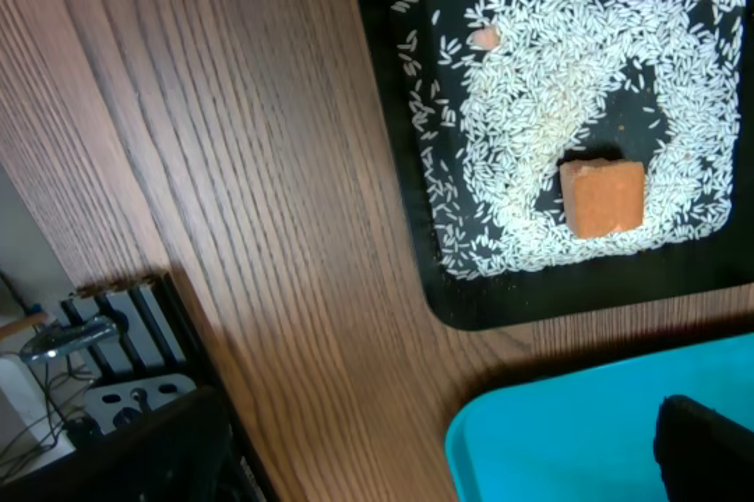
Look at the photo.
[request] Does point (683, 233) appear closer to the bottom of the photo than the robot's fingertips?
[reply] no
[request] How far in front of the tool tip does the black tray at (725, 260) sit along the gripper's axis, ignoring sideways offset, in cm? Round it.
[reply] 16
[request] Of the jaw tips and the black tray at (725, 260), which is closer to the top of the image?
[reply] the black tray at (725, 260)
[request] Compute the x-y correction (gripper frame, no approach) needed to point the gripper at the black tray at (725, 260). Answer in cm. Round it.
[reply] 17 right, then 5 down
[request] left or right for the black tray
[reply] right
